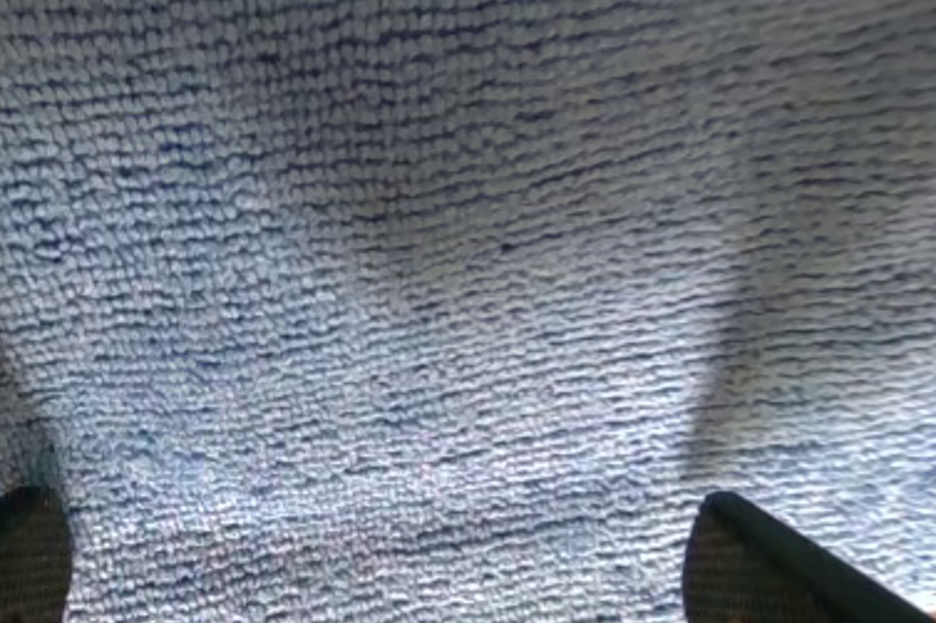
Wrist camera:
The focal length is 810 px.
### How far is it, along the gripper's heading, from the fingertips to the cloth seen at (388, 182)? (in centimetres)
0.7 centimetres along the approach axis.

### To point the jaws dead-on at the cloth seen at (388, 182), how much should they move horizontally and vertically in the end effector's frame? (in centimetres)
You'd move 0.3 centimetres to the right and 4.1 centimetres up.

